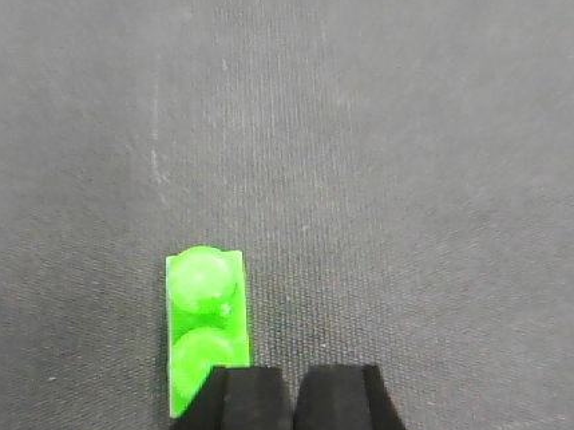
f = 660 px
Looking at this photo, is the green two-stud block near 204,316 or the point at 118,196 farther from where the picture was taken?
the point at 118,196
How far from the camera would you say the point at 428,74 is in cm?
34.5 cm
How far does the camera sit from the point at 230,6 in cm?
36.1 cm
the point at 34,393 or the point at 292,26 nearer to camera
the point at 34,393
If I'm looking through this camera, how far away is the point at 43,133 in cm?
33.1 cm
